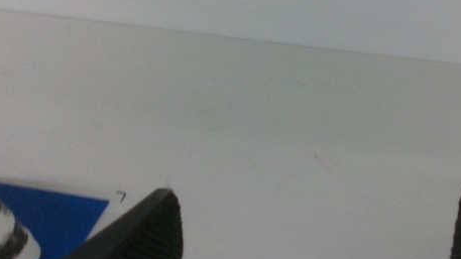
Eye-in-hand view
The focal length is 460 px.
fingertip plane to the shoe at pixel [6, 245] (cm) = 14.5
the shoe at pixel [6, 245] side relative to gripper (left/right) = left
